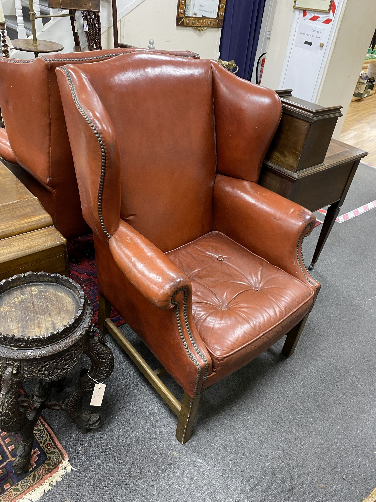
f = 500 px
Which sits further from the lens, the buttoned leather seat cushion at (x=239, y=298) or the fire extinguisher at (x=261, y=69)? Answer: the fire extinguisher
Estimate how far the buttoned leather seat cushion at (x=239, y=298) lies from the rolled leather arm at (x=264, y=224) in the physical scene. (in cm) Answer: roughly 27.7 cm
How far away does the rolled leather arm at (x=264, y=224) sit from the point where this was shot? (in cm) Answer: roughly 165.5 cm
